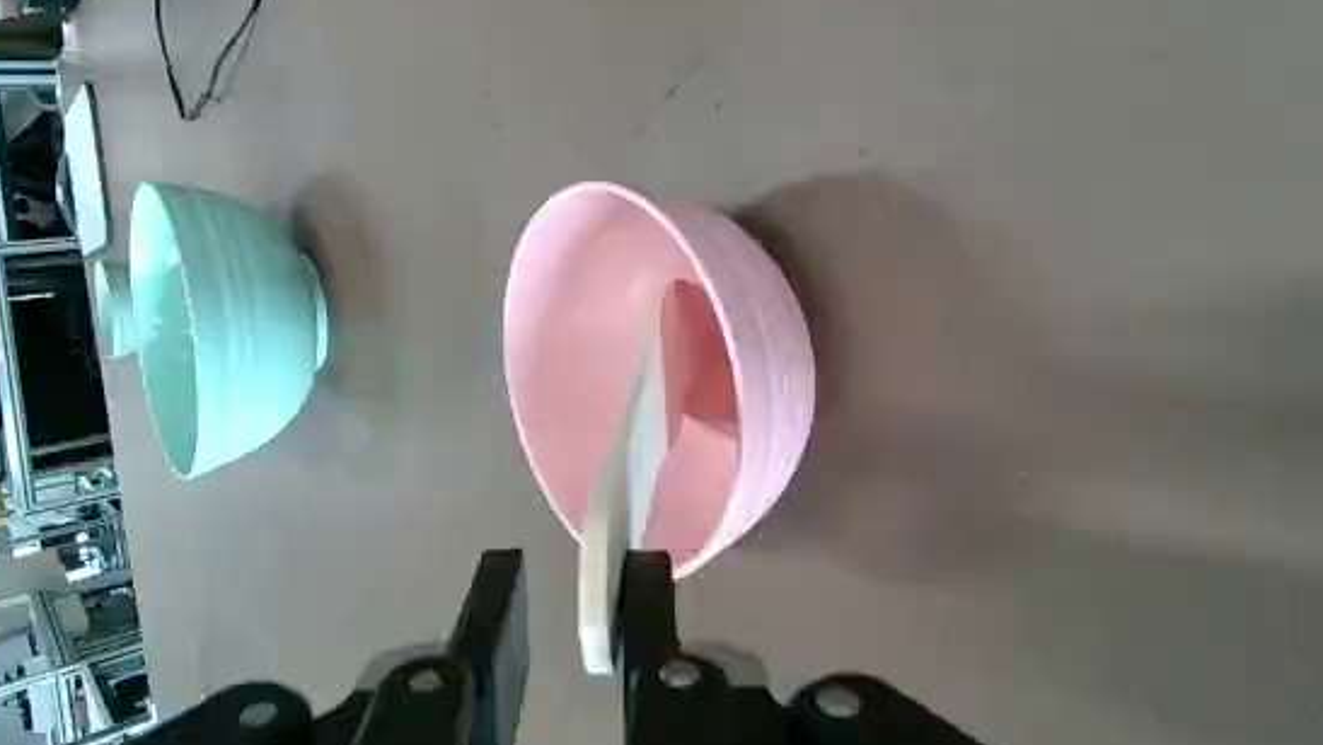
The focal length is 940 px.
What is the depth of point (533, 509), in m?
0.442
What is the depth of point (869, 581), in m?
0.280
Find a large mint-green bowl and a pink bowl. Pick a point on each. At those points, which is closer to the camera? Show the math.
Large mint-green bowl: pixel (226, 293), depth ~ 55.9 cm
Pink bowl: pixel (603, 252), depth ~ 31.5 cm
Compare the depths: 31.5 < 55.9
Closer to the camera: pink bowl
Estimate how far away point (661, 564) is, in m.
0.141
